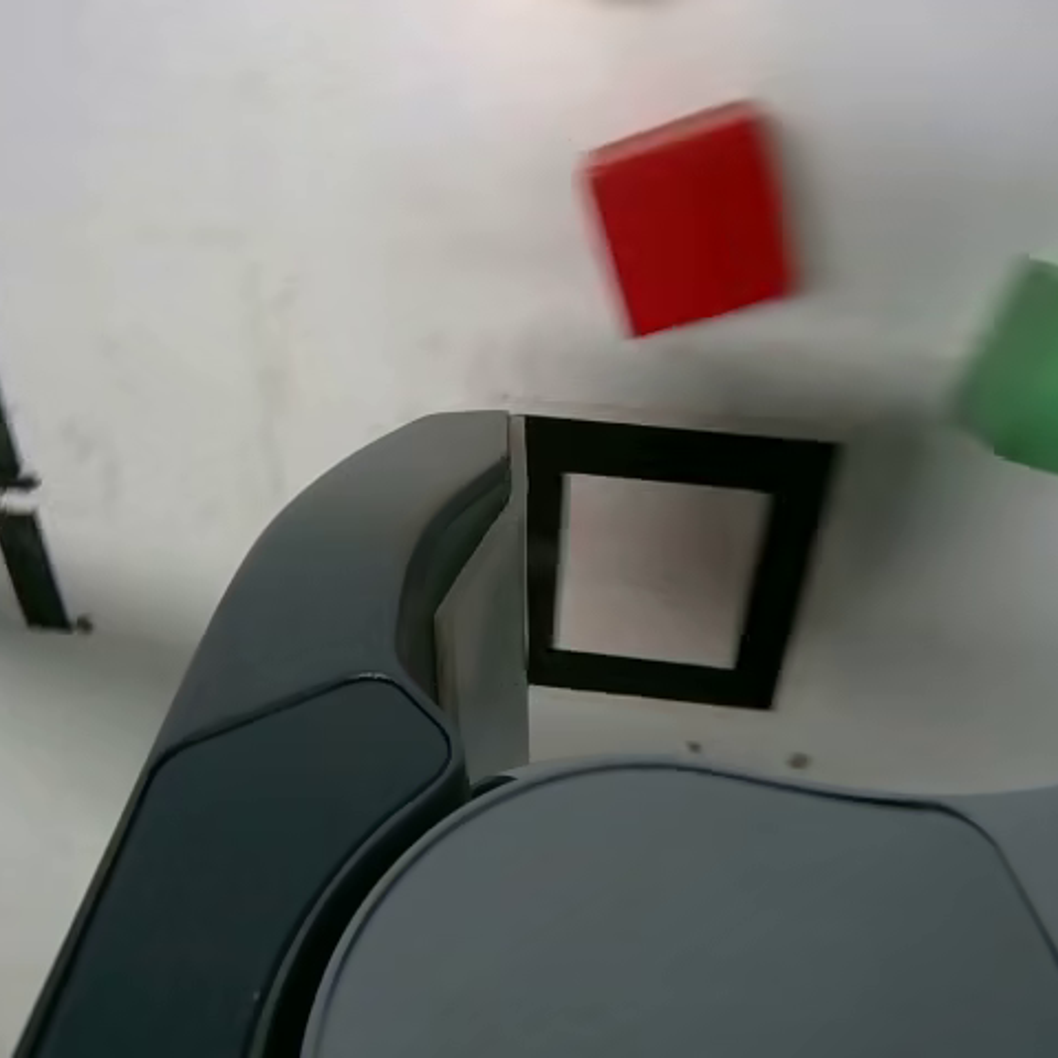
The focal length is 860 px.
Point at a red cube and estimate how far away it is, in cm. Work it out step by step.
Pixel: (691, 214)
Opposite edges: (666, 125), (722, 315)
Span in the image = √((722 − 666)² + (315 − 125)²) = 198 px
Actual span ≈ 4.6 cm
Distance = focal length × actual span ÷ span in the image = 860 × 4.6 ÷ 198 = 20.0 cm
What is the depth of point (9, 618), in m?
0.330
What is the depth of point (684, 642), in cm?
29.8
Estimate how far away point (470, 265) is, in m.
0.240
